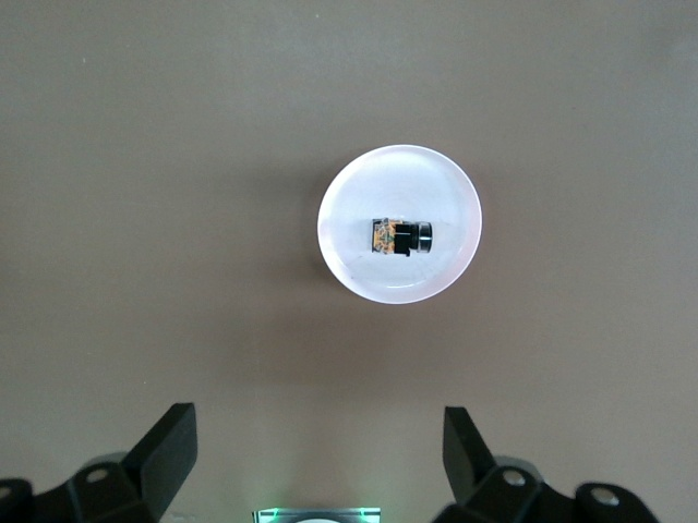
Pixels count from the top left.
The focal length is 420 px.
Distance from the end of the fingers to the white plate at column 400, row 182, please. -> 34.1 cm
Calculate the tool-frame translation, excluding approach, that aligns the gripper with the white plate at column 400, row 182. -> right: 6.7 cm; up: 11.3 cm
